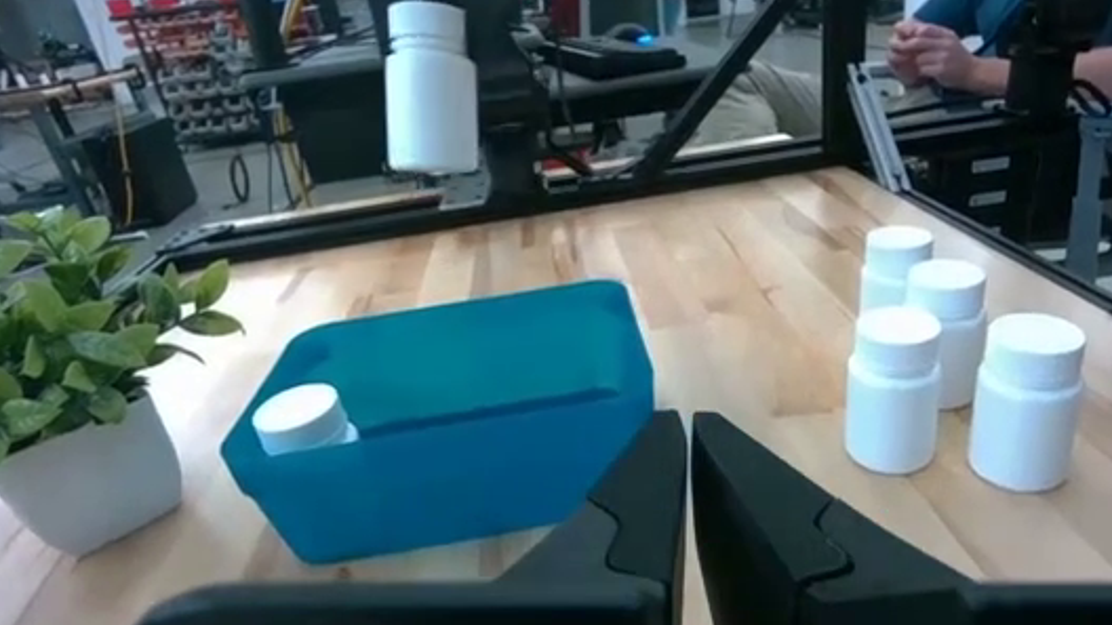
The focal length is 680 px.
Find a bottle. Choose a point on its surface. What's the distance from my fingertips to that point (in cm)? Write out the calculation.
Where the fingertips would meet: at (688, 441), depth ≈ 11.0 cm
Bottle: at (894, 365), depth ≈ 29.9 cm
Forward = object depth − fingertip depth = 29.9 − 11.0 = 18.9 cm
Right of the fingertips ≈ 10.8 cm
Down from the fingertips ≈ 0.0 cm
Straight-line distance = √(forward² + right² + down²) = √(18.9² + 10.8² + 0.0²) = 21.8 cm
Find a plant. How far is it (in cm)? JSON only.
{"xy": [55, 327], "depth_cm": 28.2}
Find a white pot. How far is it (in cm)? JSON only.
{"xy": [93, 482], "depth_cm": 32.3}
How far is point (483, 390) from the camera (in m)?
0.422
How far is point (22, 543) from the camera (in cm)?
35.3
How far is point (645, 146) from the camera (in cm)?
83.0
